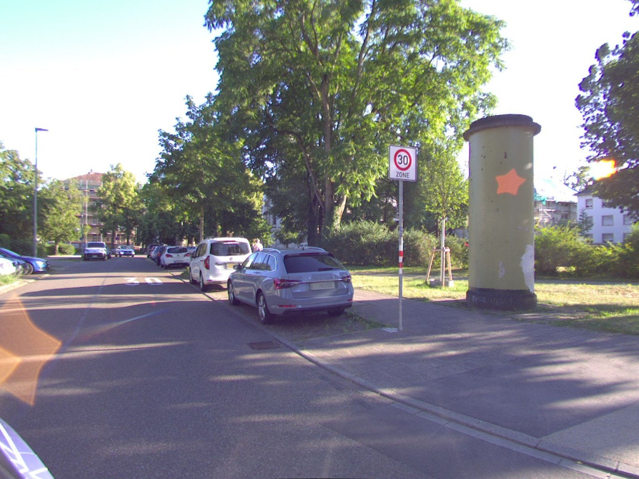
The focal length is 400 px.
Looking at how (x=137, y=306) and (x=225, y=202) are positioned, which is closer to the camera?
(x=137, y=306)

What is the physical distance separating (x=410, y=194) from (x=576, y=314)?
27.9 metres

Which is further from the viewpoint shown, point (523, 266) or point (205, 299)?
point (205, 299)

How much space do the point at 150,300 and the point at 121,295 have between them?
6.10 feet

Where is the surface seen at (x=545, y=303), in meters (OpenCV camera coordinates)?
(5.30, 1.46, 9.30)

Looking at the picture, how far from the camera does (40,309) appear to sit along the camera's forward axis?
31.2ft

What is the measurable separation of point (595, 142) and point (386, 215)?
2696 cm

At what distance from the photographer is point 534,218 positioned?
8.79m

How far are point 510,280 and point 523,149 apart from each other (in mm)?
2755

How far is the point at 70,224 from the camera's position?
55347 mm

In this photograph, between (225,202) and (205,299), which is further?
(225,202)

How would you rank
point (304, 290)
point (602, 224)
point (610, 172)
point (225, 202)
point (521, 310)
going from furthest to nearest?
1. point (602, 224)
2. point (610, 172)
3. point (225, 202)
4. point (521, 310)
5. point (304, 290)

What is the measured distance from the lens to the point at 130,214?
7858 centimetres

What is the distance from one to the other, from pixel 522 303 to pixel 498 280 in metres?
0.64

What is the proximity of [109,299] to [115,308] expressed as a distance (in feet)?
6.27

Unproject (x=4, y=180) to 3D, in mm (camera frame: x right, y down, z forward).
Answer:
(-36075, -6561, 45946)

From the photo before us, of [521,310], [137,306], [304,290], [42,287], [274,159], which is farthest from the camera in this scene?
[274,159]

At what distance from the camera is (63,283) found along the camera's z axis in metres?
16.4

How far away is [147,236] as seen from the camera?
240ft

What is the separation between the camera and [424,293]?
37.7 ft

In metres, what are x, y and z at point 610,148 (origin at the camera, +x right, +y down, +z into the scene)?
(35.05, -10.71, 47.74)

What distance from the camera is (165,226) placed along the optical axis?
3015 inches

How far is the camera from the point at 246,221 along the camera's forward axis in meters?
40.6
